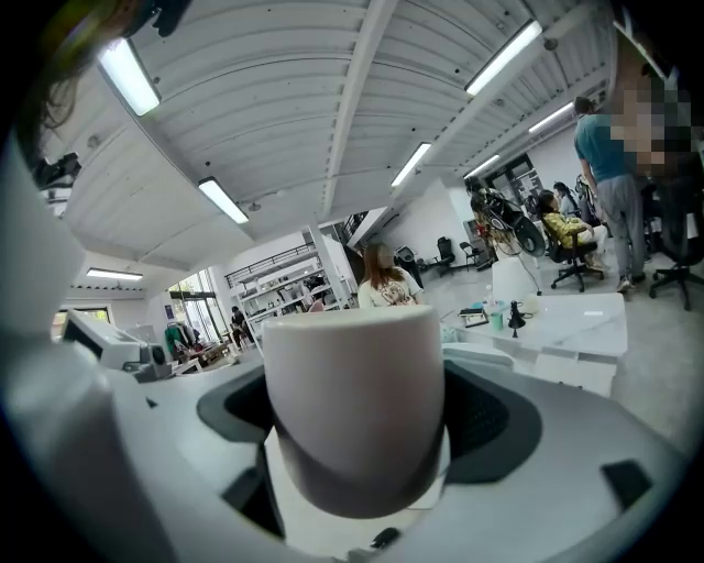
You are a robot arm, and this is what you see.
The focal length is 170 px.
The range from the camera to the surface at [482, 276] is 11 feet.
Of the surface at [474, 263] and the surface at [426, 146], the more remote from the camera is the surface at [474, 263].
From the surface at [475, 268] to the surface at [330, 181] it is 14 feet.
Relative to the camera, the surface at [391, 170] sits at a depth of 11 feet.
